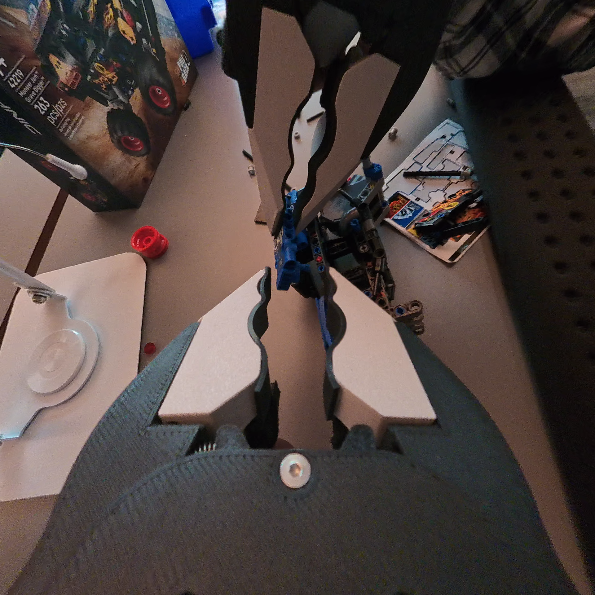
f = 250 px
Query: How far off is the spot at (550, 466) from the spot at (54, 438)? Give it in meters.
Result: 0.390 meters
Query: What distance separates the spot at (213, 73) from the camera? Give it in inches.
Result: 15.3 inches
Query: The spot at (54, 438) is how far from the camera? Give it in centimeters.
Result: 22.6 centimeters
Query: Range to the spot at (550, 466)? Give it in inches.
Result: 6.4 inches
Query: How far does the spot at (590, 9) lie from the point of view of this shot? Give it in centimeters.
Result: 19.4 centimeters
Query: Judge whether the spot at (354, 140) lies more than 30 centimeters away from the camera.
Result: no
